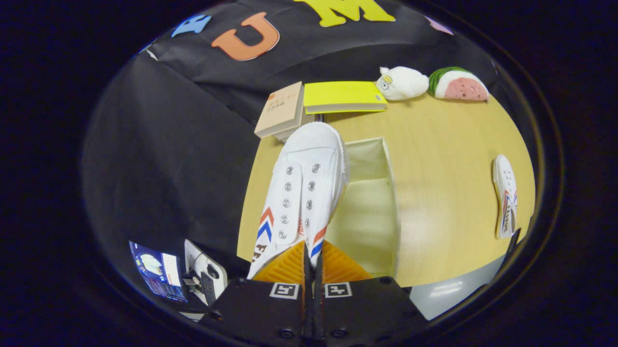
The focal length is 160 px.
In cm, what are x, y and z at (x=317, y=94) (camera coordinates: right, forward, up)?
(1.4, 41.6, 29.4)

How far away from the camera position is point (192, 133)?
0.600m

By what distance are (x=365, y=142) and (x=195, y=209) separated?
0.887m

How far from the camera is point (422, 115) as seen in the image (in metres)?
0.361

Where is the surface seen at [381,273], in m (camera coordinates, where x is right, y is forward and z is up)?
(0.142, 0.239, -0.233)

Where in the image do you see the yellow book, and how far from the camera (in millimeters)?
[344, 95], 402 millimeters

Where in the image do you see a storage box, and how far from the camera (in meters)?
(386, 203), 0.317 meters

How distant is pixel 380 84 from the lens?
395 mm

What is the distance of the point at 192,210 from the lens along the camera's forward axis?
25.08 inches

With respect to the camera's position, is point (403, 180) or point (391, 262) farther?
point (403, 180)

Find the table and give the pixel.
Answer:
(444,144)

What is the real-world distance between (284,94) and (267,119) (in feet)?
0.487

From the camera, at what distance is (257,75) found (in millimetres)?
556

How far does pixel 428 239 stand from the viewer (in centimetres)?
23.4

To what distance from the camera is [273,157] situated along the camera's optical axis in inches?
21.73

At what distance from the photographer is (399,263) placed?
24.2 centimetres

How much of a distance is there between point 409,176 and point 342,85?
393 millimetres

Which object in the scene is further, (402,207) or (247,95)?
(247,95)

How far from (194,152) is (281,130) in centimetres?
56.6

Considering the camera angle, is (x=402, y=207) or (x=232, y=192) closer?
(x=402, y=207)

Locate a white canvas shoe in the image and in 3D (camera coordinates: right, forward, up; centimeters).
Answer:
[303,193], at (-0.8, 13.2, -1.5)
